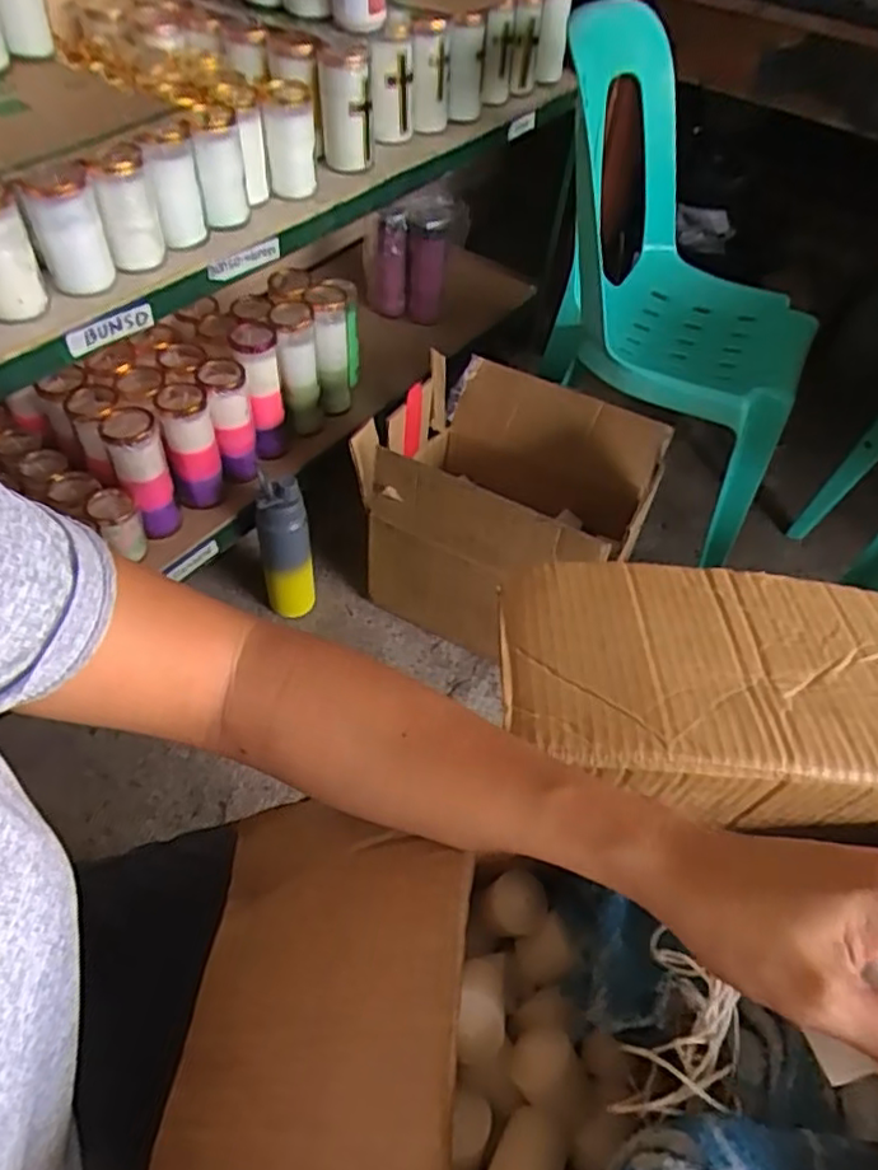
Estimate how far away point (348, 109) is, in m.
1.009
